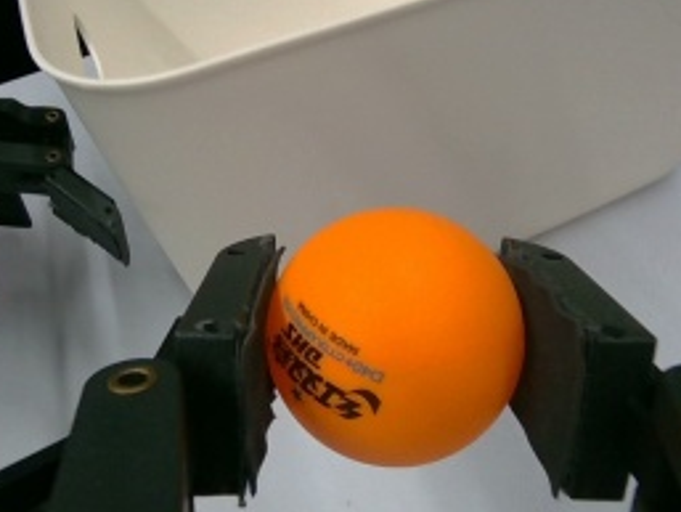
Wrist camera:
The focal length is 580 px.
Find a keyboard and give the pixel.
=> I can't spot any keyboard.
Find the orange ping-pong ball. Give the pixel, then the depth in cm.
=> (393,330), 6.4 centimetres
